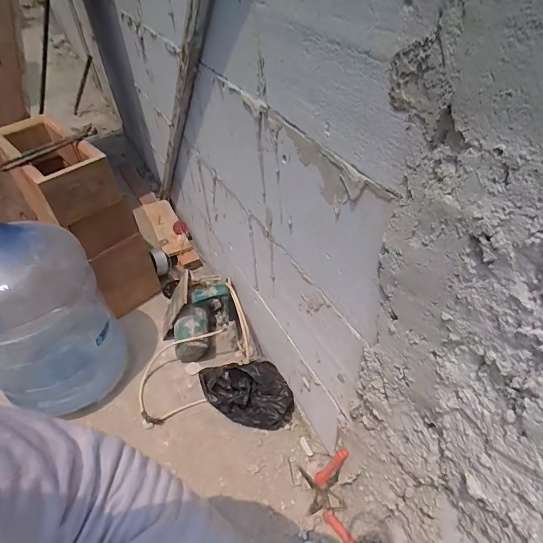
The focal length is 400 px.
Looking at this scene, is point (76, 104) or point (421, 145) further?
point (76, 104)

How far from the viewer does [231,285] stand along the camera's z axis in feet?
2.992

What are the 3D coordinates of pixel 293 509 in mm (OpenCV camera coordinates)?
(41, 431, 716)

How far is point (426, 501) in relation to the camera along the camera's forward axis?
0.468 m

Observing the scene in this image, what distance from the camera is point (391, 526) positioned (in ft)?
2.029

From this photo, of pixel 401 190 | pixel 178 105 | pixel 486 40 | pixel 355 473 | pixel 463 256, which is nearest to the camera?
pixel 486 40

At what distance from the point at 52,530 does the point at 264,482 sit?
604 millimetres

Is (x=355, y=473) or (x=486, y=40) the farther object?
(x=355, y=473)

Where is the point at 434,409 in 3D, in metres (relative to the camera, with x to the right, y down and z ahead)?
(0.151, 0.127, 0.364)

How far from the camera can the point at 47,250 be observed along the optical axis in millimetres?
735

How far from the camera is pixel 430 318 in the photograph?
0.330 meters

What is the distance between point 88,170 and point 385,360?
68.2 cm

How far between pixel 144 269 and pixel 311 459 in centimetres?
61.7

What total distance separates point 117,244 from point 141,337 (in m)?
0.300

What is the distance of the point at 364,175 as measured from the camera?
0.348 meters

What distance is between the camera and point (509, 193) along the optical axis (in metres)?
0.228

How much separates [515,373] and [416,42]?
0.769 ft

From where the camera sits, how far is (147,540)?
9.58 inches

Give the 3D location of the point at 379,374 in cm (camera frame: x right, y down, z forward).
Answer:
(12.2, 11.6, 44.8)

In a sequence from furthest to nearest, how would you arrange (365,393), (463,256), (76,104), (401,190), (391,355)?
(76,104)
(365,393)
(391,355)
(401,190)
(463,256)

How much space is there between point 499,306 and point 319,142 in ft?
0.737

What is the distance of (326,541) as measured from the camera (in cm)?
67.4
